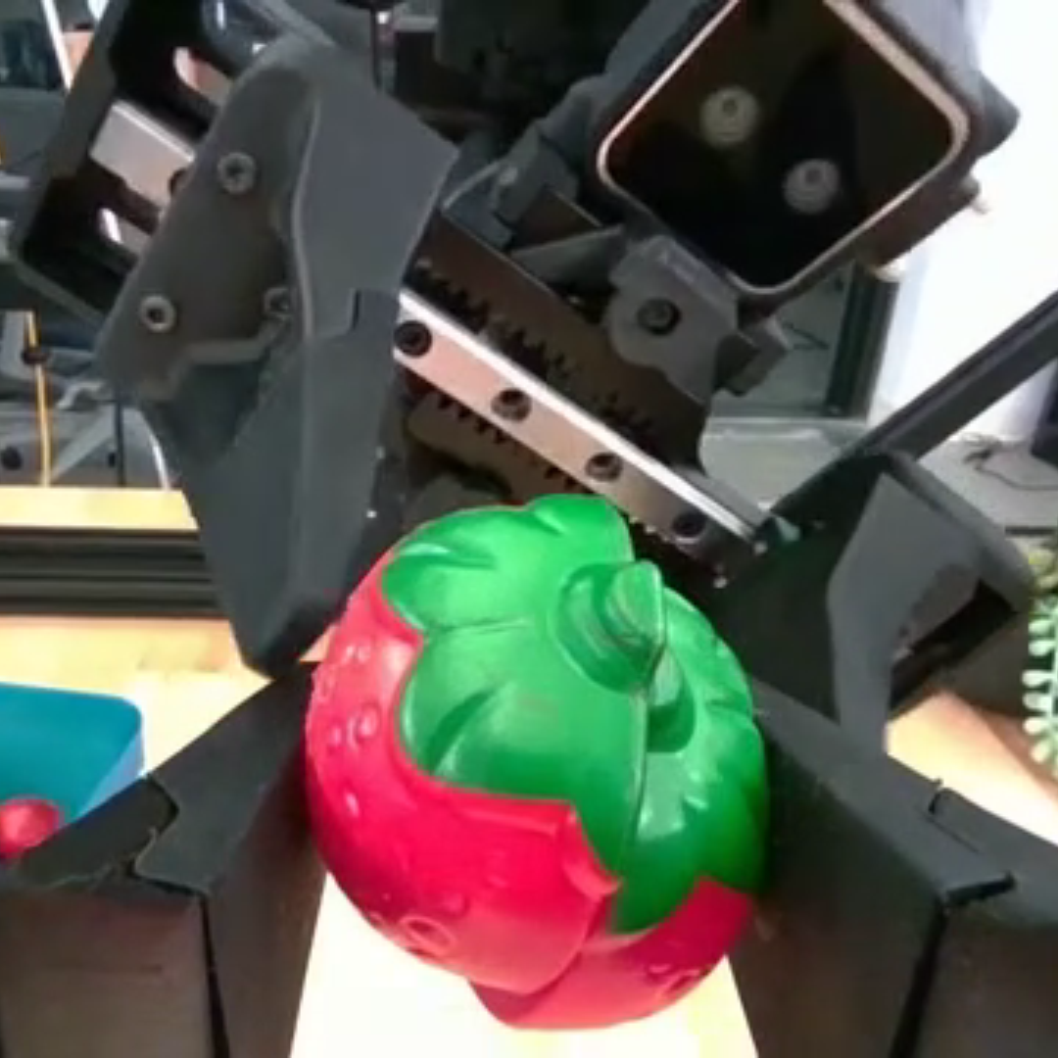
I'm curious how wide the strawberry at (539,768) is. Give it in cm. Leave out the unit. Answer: 3.9
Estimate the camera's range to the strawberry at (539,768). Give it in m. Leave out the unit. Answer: 0.072
